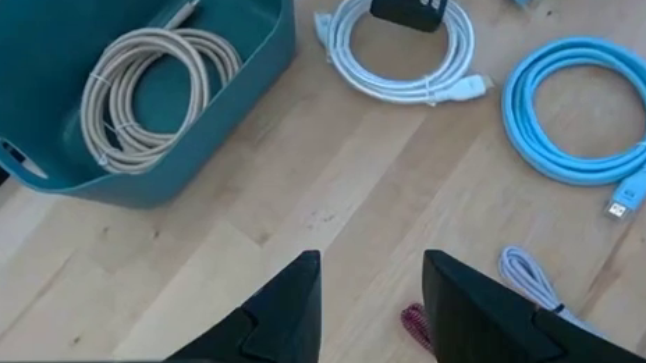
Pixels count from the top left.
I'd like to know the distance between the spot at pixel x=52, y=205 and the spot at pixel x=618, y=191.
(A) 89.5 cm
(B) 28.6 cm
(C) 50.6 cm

(C)

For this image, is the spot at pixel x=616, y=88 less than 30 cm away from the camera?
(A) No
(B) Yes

(A)

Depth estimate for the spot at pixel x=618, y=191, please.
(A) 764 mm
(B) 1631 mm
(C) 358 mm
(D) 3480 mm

(C)

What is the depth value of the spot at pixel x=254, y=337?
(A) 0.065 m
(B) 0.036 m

(A)

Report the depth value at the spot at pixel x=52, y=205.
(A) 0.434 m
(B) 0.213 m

(A)

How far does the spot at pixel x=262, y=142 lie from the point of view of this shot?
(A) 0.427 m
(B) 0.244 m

(A)

